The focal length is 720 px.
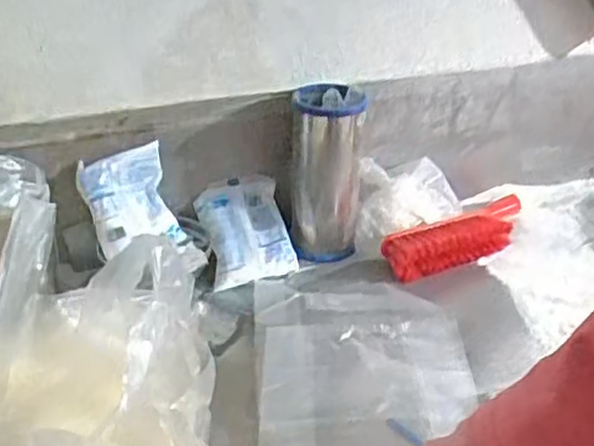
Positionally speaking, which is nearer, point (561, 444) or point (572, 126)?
point (561, 444)

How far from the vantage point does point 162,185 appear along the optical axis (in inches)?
38.11

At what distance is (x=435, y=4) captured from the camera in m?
1.163

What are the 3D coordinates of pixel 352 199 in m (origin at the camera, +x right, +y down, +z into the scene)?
(0.080, -0.030, 1.068)

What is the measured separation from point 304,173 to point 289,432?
448mm

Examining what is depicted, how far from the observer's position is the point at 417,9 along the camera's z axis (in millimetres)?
1178

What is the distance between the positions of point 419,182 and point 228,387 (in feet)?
1.607

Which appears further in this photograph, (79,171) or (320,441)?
(79,171)

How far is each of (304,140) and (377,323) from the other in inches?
11.44

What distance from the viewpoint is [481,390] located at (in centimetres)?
76.8

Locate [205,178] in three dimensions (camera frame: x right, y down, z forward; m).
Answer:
(-0.127, -0.059, 1.000)

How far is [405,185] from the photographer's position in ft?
3.514

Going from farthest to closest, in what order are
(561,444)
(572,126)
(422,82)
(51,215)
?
(572,126) → (422,82) → (51,215) → (561,444)

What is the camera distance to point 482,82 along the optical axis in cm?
116.2

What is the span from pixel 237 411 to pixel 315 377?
0.314ft

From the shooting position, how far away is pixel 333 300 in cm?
93.3

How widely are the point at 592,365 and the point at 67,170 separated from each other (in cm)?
76.0

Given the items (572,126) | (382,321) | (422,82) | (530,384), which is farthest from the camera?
(572,126)

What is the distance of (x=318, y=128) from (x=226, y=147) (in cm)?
12.8

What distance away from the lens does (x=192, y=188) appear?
99.4cm

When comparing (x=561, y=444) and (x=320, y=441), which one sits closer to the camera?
(x=561, y=444)

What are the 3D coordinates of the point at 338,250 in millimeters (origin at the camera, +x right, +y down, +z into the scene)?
(58, 42, 1036)

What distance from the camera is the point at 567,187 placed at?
1.275 meters
